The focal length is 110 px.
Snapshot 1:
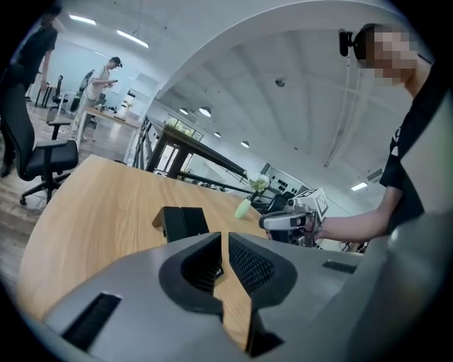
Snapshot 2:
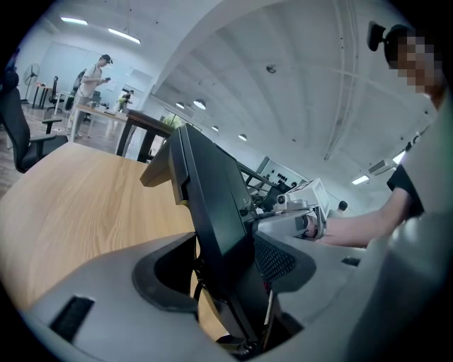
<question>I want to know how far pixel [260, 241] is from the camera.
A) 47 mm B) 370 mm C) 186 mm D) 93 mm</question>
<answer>D</answer>
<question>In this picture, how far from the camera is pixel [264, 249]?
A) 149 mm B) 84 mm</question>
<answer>B</answer>
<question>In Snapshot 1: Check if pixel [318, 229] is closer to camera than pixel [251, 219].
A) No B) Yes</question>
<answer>B</answer>
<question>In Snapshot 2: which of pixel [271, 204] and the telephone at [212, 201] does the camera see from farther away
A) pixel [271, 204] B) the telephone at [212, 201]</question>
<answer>A</answer>
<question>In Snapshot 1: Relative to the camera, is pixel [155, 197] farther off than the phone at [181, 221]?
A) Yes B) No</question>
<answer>A</answer>
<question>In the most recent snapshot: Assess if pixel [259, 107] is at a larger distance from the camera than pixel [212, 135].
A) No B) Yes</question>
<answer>A</answer>
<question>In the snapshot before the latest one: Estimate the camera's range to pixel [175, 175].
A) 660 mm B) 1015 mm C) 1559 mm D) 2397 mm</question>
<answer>A</answer>
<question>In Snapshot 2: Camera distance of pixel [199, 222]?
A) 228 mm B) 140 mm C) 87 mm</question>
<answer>C</answer>
